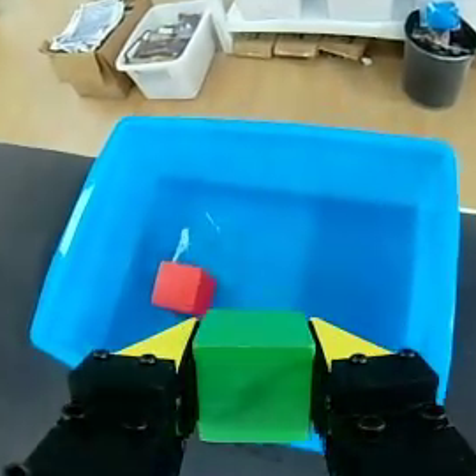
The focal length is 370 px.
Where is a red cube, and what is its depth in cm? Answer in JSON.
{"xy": [182, 288], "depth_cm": 22.0}
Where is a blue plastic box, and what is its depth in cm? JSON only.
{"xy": [323, 223], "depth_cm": 25.6}
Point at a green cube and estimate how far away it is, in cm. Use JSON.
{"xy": [252, 358], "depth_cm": 9.2}
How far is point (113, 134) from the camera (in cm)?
24.6
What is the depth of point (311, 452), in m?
0.18
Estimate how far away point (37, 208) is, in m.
0.32
